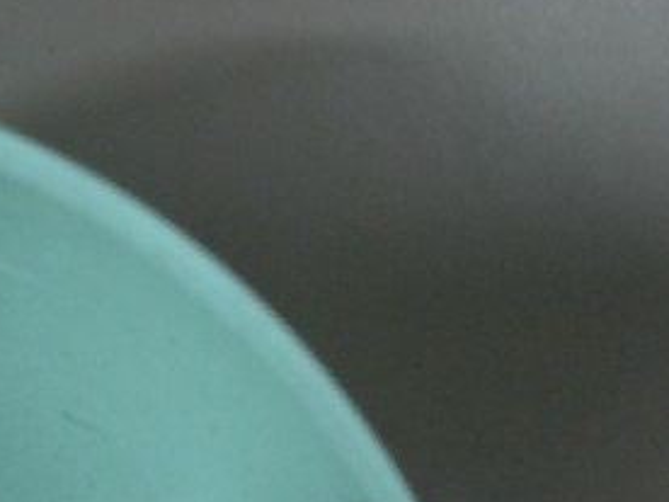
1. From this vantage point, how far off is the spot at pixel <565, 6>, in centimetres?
Maybe 15.9 cm.
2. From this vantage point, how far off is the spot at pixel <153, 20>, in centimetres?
Maybe 15.5 cm.
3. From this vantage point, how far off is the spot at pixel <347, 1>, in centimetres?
Maybe 15.6 cm.
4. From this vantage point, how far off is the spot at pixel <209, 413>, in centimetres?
Maybe 15.2 cm.
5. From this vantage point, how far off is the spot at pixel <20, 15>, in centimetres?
Maybe 15.3 cm.
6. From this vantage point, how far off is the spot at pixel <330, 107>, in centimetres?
Maybe 15.9 cm.
